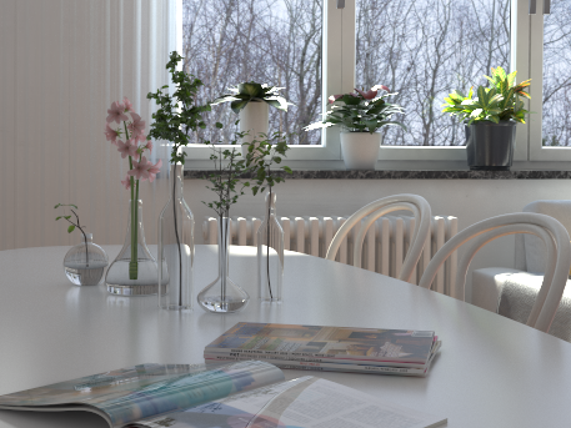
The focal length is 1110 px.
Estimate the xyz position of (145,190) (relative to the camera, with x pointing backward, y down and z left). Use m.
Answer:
(-3.72, -0.08, 0.47)

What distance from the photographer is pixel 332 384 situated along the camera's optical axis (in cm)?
118

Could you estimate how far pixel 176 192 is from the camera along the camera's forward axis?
70.0 inches

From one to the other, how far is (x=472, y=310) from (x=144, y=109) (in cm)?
208

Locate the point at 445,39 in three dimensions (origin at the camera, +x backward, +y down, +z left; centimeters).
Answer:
(-429, -68, -62)

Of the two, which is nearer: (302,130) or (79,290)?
(79,290)

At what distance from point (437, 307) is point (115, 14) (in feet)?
7.03

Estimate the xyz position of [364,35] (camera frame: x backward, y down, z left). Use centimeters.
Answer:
(-421, -68, -30)

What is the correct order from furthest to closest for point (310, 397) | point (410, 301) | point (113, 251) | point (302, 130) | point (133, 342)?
point (302, 130)
point (113, 251)
point (410, 301)
point (133, 342)
point (310, 397)

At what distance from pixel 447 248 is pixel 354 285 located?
190 millimetres

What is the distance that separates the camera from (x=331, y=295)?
6.49 ft

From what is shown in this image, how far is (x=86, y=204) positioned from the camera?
3692 millimetres

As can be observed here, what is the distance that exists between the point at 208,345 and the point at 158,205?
2.38 m

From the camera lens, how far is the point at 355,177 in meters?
3.94

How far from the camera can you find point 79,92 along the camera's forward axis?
3.64 meters

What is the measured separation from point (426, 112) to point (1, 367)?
3146 mm

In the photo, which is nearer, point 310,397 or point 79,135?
point 310,397

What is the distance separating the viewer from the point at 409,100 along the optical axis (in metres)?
4.27

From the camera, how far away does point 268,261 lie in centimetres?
188

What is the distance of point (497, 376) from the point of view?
1332 mm

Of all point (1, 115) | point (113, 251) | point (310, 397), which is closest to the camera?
point (310, 397)

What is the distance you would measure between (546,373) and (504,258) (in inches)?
111

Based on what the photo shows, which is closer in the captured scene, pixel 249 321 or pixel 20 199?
pixel 249 321
